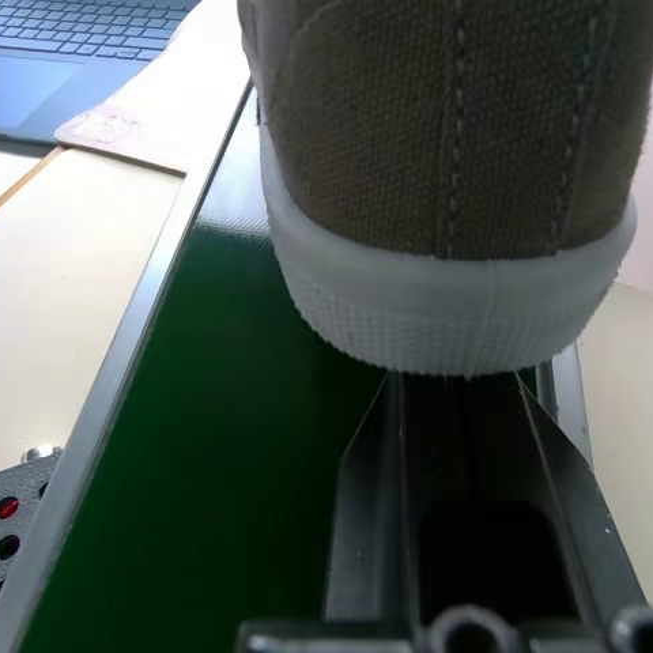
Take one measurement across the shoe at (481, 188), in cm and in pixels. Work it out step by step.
Real size: about 4.2 cm
Edge pixels: (264, 188), (629, 188)
Size in pixels = 629 - 264 = 365 px
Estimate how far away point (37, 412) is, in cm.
14.3
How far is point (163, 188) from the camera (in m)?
0.206
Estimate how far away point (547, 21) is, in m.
0.043
